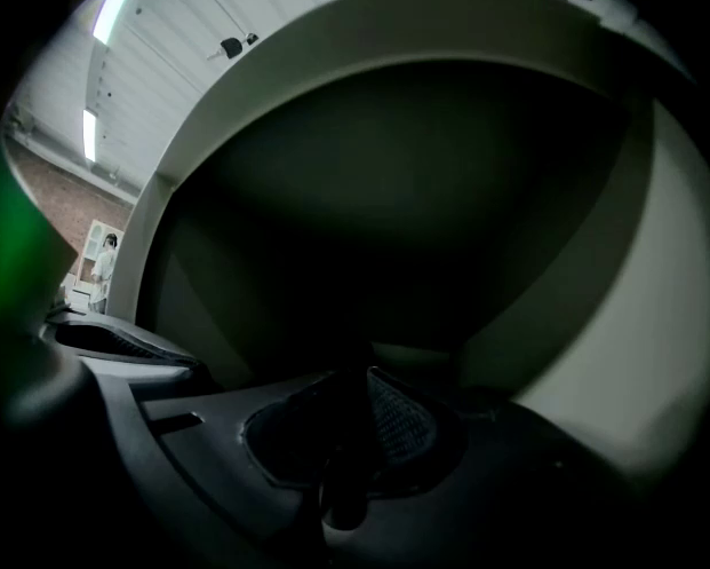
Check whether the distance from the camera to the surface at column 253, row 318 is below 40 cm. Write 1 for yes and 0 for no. 1
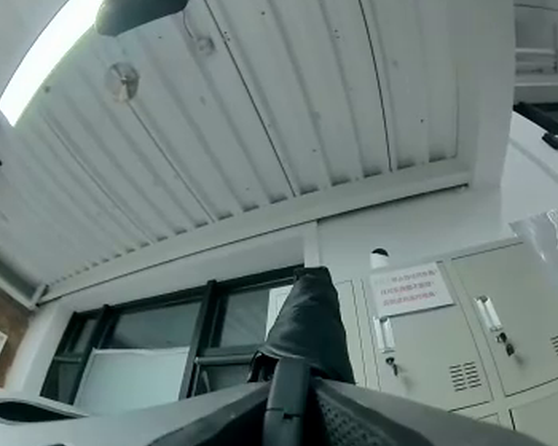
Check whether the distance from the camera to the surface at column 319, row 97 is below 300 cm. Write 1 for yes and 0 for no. 1
